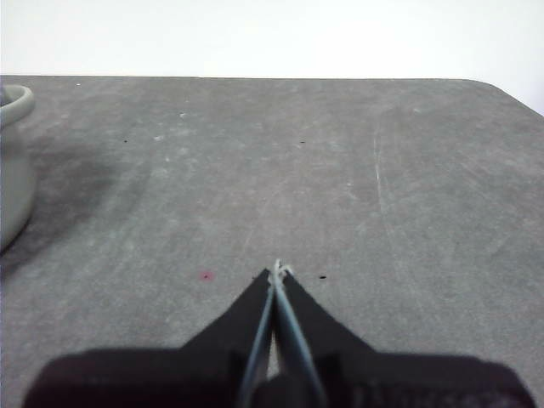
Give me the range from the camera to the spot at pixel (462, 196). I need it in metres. Around 0.387 metres.
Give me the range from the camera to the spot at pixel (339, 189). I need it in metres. Around 0.395 metres.
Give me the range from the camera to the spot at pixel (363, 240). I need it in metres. Around 0.328 metres.
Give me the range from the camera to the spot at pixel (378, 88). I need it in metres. Around 0.671 metres.
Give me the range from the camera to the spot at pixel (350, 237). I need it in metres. Around 0.332 metres.
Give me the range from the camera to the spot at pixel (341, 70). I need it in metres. Around 0.704 metres.
